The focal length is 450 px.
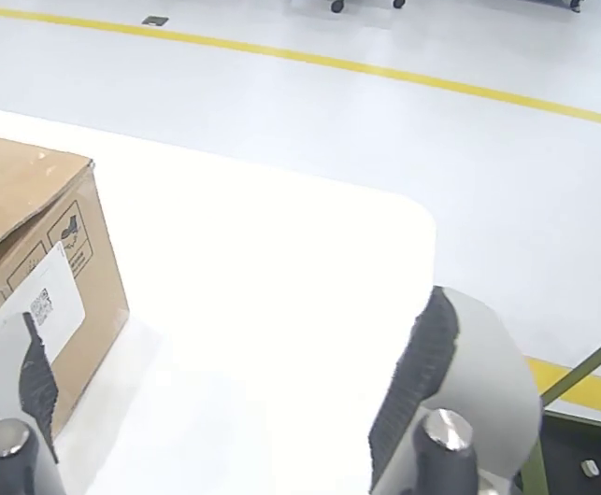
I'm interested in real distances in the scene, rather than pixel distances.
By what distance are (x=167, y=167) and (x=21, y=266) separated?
32.9cm

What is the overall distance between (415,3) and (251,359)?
9.922 feet

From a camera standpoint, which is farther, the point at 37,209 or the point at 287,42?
the point at 287,42

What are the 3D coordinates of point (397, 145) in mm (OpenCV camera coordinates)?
(352, -383, 1829)

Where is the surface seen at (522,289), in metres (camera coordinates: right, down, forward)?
(0.630, 0.122, 1.376)

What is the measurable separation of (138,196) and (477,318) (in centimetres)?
46.4

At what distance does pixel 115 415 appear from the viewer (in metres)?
0.322

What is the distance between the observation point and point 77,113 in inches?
67.37

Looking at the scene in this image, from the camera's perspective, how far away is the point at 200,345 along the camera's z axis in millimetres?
377

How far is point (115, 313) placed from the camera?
351 mm

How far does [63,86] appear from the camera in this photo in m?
1.833

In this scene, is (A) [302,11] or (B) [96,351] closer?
(B) [96,351]

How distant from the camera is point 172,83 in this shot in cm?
194.5

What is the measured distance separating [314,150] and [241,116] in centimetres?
34.3

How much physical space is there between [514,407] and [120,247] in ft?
1.386

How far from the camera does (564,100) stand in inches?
89.11

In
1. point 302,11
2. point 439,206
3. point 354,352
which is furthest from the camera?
point 302,11

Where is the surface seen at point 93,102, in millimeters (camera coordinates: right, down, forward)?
(-838, -590, 1778)

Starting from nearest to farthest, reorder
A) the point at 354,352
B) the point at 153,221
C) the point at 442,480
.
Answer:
the point at 442,480
the point at 354,352
the point at 153,221

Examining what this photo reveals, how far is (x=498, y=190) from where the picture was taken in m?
1.707

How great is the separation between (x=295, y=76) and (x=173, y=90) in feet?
1.815

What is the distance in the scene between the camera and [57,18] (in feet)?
7.437

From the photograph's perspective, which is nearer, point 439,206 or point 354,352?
point 354,352
